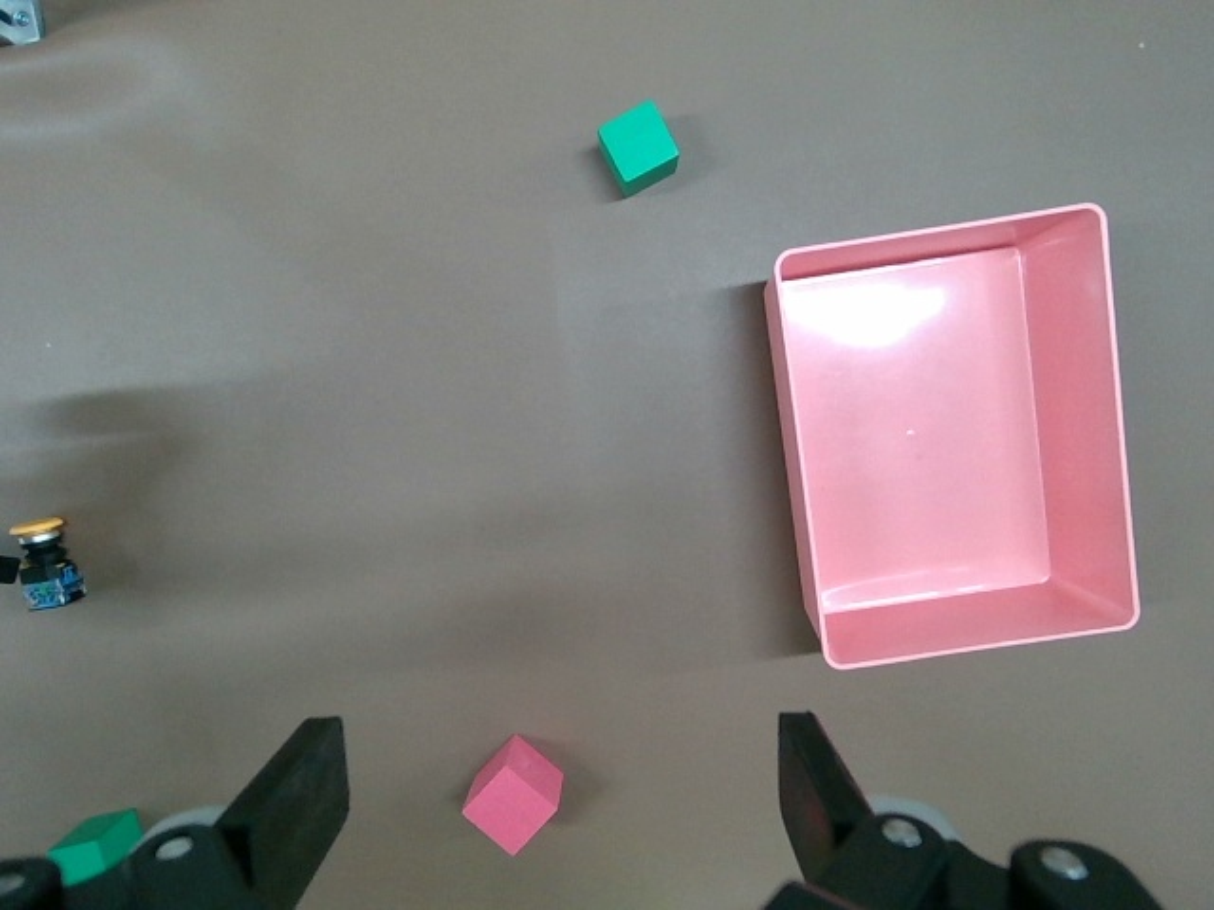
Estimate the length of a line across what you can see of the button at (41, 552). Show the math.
Actual size ≈ 7.7 cm
Edge pixels: (32, 523), (59, 606)
Apparent size = √((59 - 32)² + (606 - 523)²) = 87 px
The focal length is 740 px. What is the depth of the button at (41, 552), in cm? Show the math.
Distance from the camera = focal length · actual size / apparent size = 740 · 7.7 / 87 = 65.5 cm
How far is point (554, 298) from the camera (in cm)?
64.1
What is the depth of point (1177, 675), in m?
0.657
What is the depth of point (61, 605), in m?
0.650
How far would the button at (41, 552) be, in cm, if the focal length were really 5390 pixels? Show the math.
Distance from the camera = focal length · actual size / apparent size = 5390 · 7.7 / 87 = 477.0 cm
